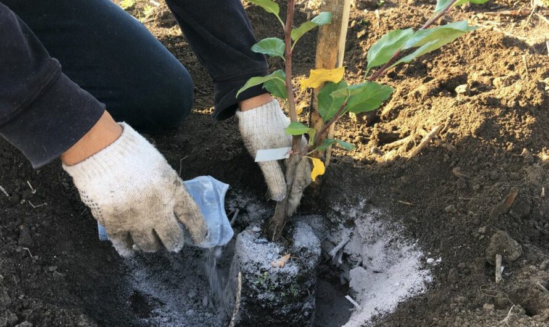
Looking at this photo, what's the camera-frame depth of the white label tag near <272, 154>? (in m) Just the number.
0.783
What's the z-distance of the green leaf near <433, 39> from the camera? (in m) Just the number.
0.620
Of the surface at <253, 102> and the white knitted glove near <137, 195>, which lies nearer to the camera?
white knitted glove near <137, 195>
